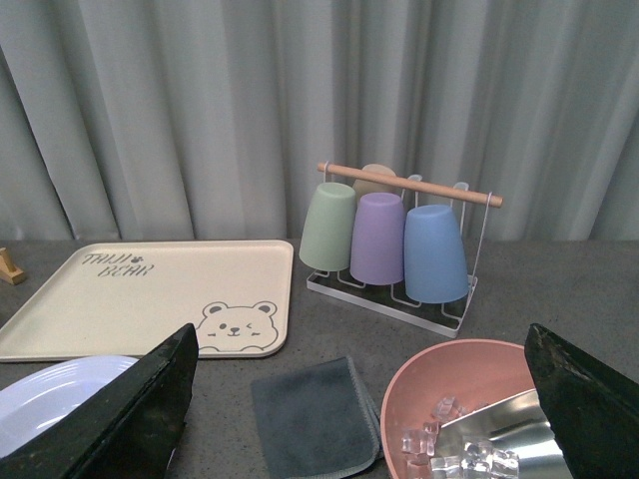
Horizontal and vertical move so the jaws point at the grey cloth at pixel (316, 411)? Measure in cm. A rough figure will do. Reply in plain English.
1 cm left and 30 cm down, then it's aligned.

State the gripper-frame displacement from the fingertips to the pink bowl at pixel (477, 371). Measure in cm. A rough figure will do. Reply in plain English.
About 15 cm right, 23 cm down and 20 cm forward.

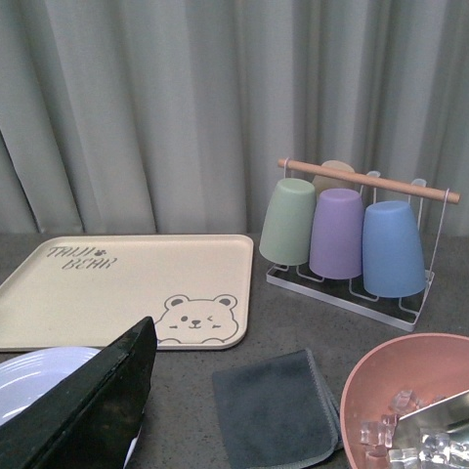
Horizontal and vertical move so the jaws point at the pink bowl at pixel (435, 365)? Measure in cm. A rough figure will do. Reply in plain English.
15 cm right and 23 cm down, then it's aligned.

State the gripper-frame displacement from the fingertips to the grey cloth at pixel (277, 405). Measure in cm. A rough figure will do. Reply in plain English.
About 1 cm left, 29 cm down and 20 cm forward.

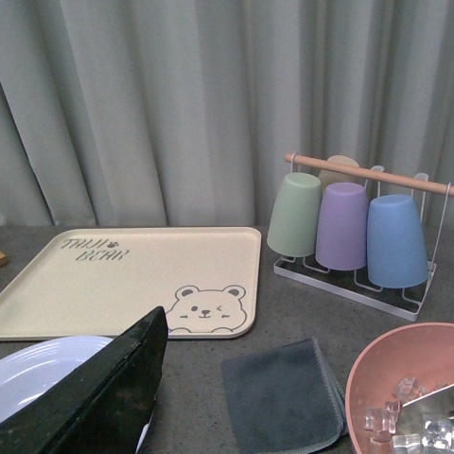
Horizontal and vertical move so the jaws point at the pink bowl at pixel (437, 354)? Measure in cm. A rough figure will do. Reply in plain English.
15 cm right and 23 cm down, then it's aligned.

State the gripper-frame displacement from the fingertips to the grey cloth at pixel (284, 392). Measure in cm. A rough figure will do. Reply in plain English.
About 1 cm left, 29 cm down and 20 cm forward.

